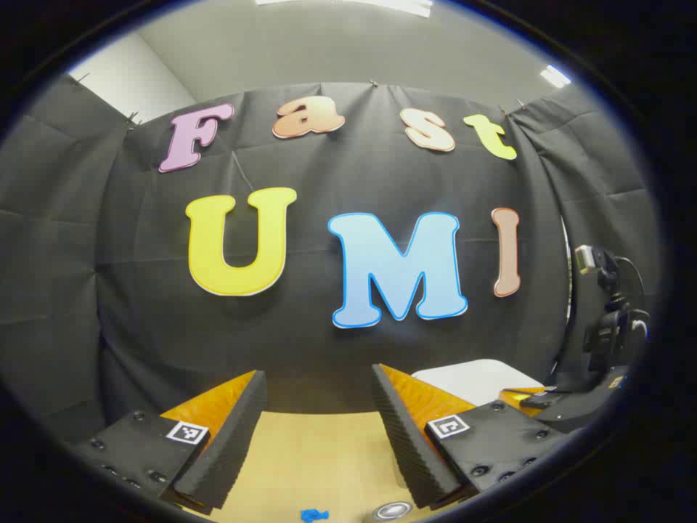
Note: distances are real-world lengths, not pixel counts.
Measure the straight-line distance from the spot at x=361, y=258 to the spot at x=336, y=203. ~204mm
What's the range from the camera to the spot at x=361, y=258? ~632mm
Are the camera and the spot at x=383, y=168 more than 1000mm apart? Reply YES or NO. NO
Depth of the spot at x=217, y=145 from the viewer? ~622mm
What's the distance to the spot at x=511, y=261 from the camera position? ~667mm
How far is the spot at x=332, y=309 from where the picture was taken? ~634mm
